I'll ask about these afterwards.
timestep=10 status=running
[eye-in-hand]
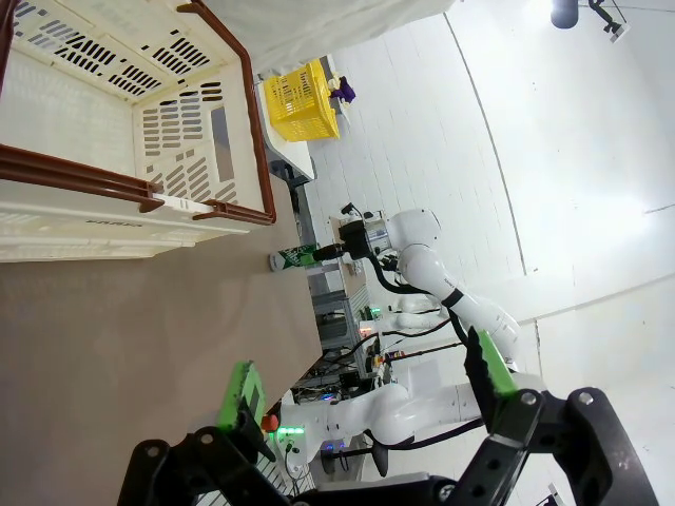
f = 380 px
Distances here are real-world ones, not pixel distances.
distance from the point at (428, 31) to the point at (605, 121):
2.3 m
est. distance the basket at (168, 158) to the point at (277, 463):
0.9 m
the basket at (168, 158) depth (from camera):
0.5 m
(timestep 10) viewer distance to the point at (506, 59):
3.6 m
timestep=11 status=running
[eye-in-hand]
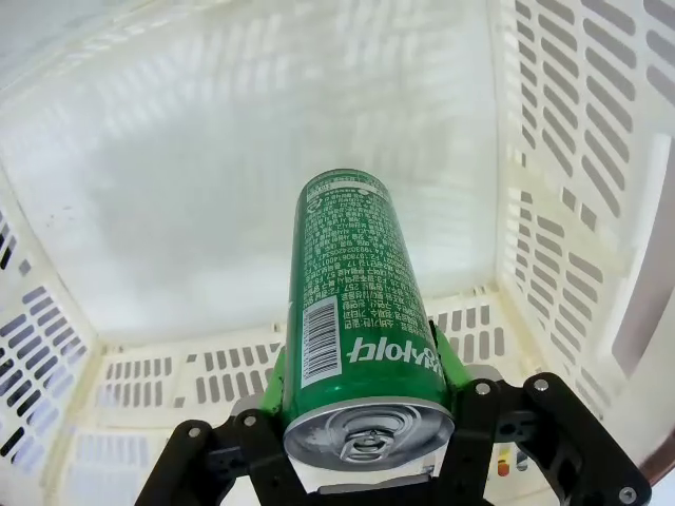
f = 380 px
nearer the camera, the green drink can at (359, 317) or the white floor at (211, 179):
the green drink can
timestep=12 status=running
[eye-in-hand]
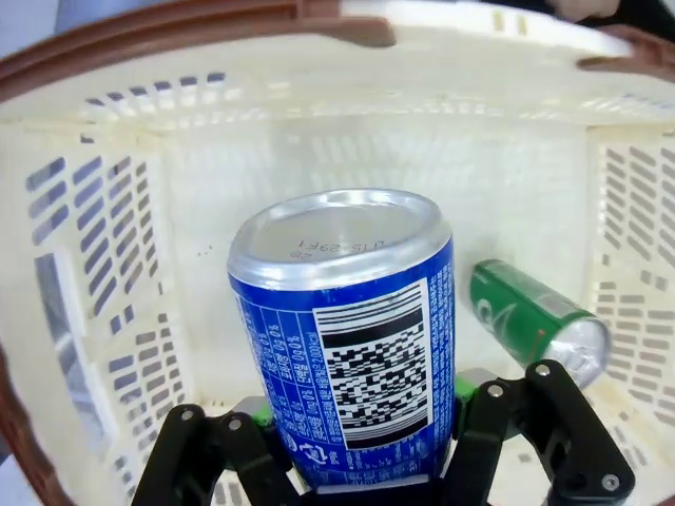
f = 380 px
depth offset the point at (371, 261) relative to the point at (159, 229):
-0.2 m
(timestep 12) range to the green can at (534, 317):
0.2 m
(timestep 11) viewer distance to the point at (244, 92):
0.2 m
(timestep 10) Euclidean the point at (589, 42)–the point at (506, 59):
1.1 m
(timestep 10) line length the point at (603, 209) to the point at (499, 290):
1.5 m
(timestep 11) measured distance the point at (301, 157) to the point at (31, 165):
0.2 m
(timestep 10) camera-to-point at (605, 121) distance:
3.3 m
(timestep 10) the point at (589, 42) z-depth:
3.2 m
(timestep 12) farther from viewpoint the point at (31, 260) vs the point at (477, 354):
the point at (477, 354)
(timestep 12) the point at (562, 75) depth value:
0.1 m
